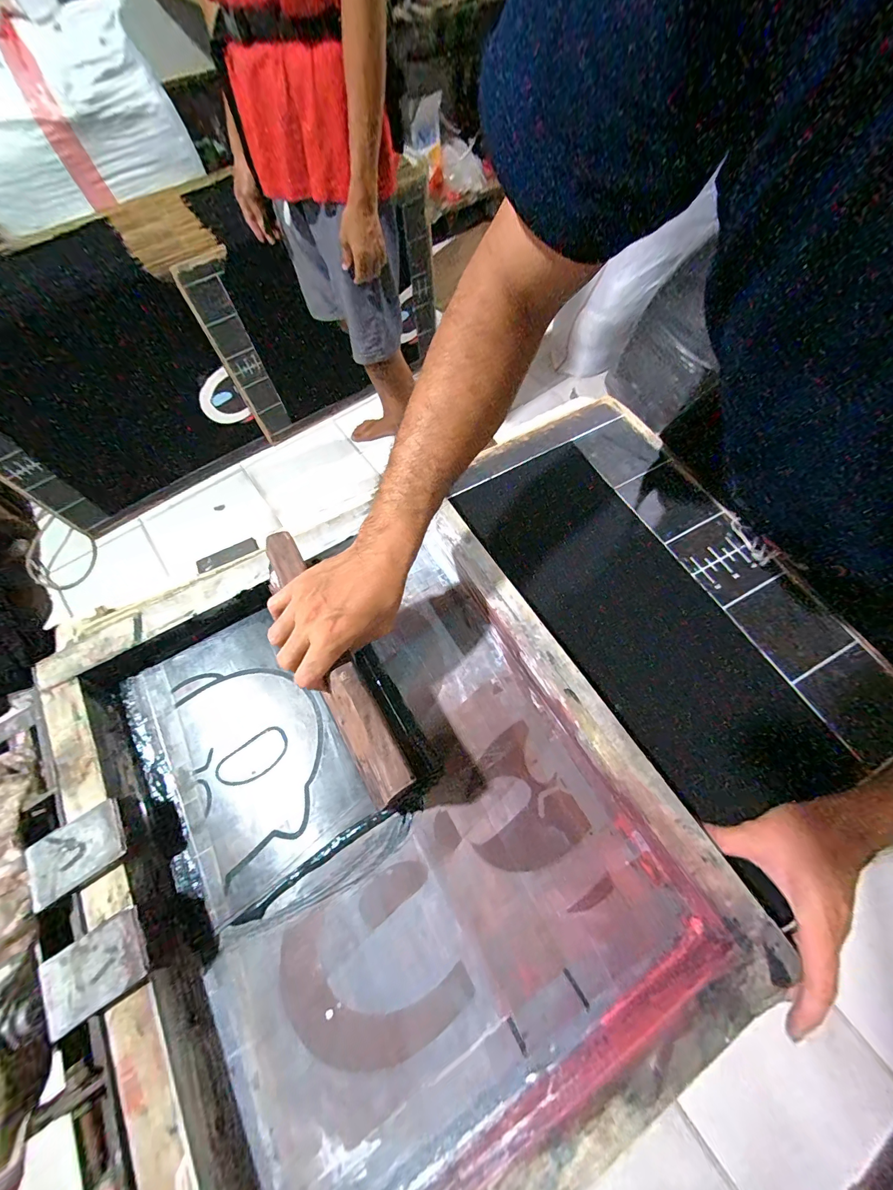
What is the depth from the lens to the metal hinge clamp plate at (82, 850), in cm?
33.5
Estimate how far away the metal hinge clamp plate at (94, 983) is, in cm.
30.2
